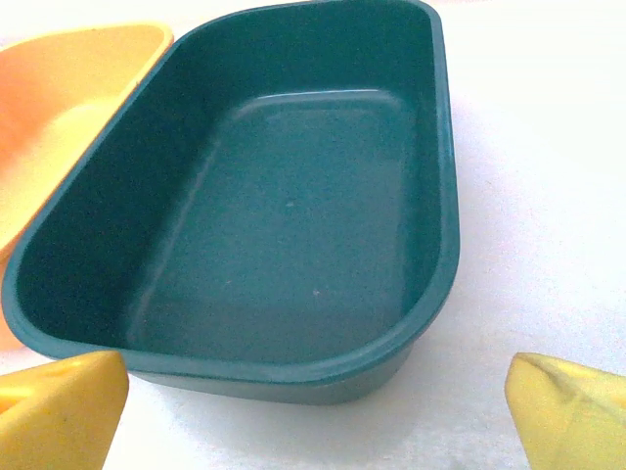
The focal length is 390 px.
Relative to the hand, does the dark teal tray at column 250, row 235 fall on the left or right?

Left

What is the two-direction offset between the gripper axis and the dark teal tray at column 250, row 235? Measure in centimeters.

Left: 3.6cm, down: 2.4cm

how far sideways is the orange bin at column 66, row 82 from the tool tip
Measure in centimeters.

Left: 21.0cm

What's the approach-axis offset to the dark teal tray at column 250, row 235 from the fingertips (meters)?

Around 0.122m

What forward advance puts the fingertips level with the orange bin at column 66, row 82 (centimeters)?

Around 27.2cm

